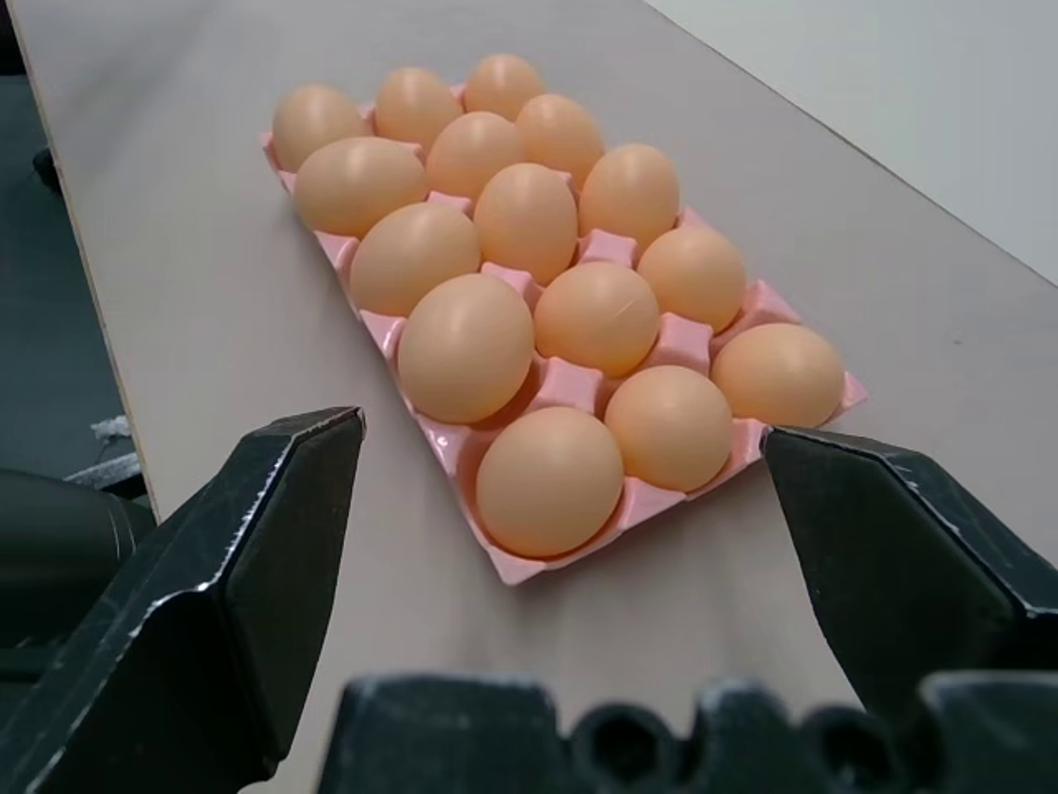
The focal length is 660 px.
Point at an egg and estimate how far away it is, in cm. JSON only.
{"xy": [549, 475], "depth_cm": 17.6}
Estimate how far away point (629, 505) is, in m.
0.183
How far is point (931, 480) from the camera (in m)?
0.071
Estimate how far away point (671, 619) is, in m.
0.184
